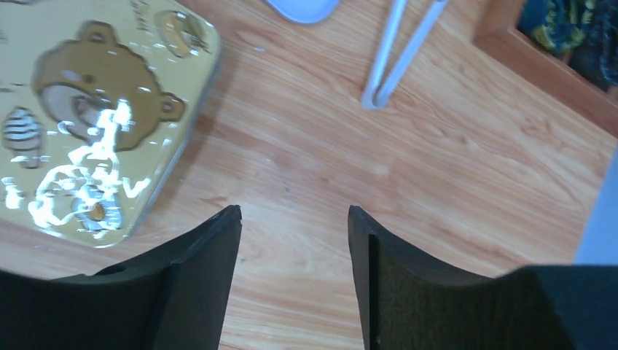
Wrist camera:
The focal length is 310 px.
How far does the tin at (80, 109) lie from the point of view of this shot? 206 mm
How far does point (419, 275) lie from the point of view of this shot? 68 mm
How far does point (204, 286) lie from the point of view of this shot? 98 mm
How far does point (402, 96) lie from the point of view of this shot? 347 mm
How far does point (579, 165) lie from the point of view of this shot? 441 mm
